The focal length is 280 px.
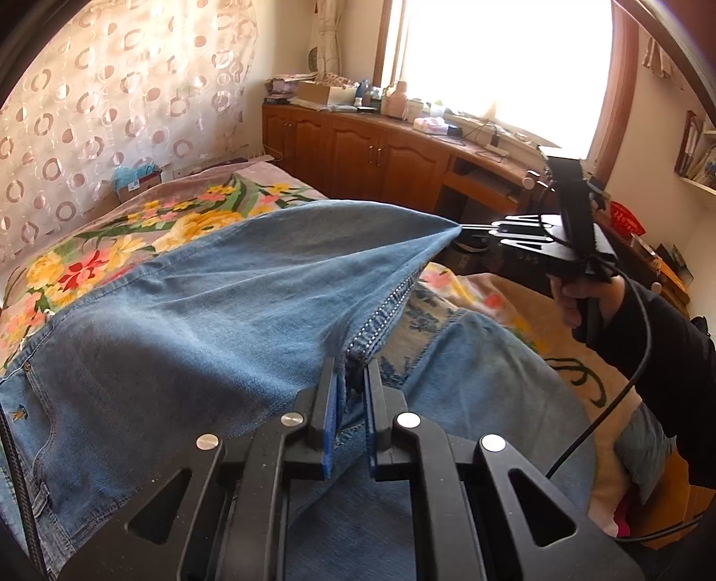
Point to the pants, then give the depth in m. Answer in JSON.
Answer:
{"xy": [188, 313], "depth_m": 0.202}

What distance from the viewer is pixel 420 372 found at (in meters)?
0.183

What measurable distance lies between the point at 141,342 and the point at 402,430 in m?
0.190

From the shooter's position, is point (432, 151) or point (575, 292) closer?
point (575, 292)

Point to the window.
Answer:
[501,63]

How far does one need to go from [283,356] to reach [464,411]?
0.424 ft

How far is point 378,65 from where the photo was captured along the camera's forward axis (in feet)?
3.886

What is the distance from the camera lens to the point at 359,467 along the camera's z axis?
13.6 centimetres

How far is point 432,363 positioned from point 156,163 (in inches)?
74.14

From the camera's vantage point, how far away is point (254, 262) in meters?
0.262

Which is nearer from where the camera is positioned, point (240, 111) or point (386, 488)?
point (386, 488)

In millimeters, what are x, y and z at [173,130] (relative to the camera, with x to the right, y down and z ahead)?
(-1098, -1053, 1196)

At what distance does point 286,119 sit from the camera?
4.745 feet

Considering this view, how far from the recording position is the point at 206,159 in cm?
147.5

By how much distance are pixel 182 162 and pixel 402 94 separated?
1.379 m

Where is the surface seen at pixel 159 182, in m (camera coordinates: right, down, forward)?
(-1.097, -0.674, 1.185)

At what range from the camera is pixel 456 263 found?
4.107 ft

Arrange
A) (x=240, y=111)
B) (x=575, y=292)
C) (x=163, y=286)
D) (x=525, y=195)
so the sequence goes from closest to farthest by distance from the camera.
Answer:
(x=575, y=292) → (x=163, y=286) → (x=525, y=195) → (x=240, y=111)

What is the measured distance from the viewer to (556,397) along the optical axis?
0.188m
